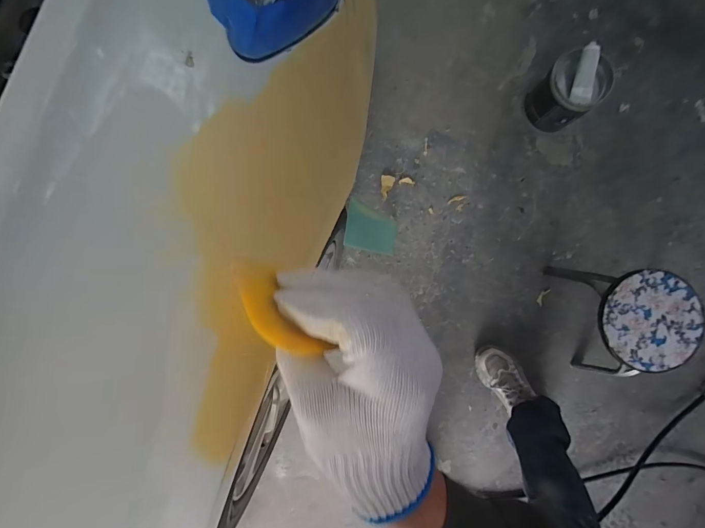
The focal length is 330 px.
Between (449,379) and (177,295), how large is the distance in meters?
0.90

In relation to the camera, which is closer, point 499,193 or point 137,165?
point 137,165

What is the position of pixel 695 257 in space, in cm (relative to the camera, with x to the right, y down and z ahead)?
(98.8, -2.0, 92.0)

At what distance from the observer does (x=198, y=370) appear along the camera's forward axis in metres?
0.20

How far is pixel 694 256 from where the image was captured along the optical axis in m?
0.92

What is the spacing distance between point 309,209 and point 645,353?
0.84 m

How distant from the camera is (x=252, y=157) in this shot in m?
0.23

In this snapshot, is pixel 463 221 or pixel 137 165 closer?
pixel 137 165

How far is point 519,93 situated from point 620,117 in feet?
0.99

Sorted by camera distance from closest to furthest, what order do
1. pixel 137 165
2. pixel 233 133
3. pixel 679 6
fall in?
1. pixel 137 165
2. pixel 233 133
3. pixel 679 6

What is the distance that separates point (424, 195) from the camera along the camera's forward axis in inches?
37.19

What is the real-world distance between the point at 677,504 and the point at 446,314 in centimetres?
82.8

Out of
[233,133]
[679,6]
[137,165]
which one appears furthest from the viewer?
[679,6]

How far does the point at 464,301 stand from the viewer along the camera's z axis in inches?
36.59

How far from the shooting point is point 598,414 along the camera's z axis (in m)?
0.92

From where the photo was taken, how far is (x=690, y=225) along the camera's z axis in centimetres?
94.0

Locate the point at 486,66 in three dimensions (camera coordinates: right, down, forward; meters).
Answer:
(0.399, -0.588, 0.969)

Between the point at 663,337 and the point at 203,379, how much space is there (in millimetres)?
930

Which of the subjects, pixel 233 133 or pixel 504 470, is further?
pixel 504 470

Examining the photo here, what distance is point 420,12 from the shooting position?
0.96 meters

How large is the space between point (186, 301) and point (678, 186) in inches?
53.42

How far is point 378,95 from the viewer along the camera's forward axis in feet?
3.08

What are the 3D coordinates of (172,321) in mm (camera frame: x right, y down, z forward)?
(-102, 33, 192)
